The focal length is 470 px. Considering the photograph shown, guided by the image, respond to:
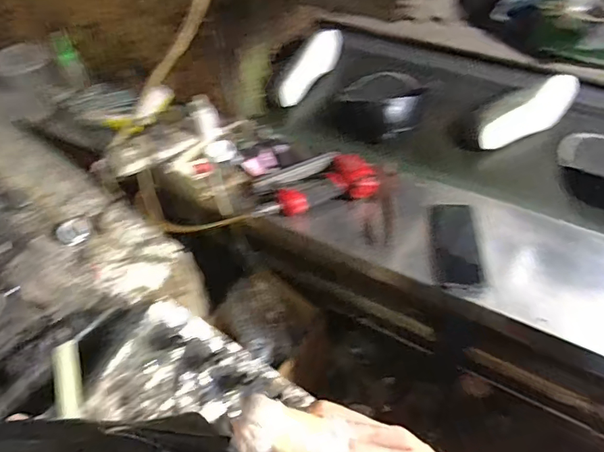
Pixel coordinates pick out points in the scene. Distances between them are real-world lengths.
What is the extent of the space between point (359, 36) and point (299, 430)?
118.6 cm

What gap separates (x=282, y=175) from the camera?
926 mm

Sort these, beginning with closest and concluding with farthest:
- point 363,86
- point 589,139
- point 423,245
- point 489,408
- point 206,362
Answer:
point 206,362
point 423,245
point 589,139
point 363,86
point 489,408

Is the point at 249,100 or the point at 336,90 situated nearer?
the point at 249,100

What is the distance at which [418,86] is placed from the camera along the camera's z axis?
1.12 m

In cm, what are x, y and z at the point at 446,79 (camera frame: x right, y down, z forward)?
(34.1, -34.6, 110.8)

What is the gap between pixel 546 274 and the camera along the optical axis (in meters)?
0.80

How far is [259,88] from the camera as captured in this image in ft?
3.41

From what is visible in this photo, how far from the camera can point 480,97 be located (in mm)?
1075

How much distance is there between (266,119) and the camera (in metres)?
1.11

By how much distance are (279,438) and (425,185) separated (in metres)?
0.75

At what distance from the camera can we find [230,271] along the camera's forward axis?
1.54 meters

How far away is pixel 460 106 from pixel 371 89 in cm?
21.2

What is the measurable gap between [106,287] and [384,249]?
57.2 centimetres

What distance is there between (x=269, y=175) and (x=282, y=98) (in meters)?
0.27

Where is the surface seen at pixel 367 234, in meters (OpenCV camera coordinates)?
(0.117, 0.015, 0.842)

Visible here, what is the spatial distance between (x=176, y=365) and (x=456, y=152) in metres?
0.72

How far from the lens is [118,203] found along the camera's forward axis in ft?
3.51

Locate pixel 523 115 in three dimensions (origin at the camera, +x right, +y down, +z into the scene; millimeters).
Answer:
(469, -236, 993)

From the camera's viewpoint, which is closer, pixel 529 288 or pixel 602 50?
pixel 529 288

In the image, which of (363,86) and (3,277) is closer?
(3,277)

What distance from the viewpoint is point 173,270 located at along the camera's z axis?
3.521ft

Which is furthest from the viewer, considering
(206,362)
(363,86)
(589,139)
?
(363,86)
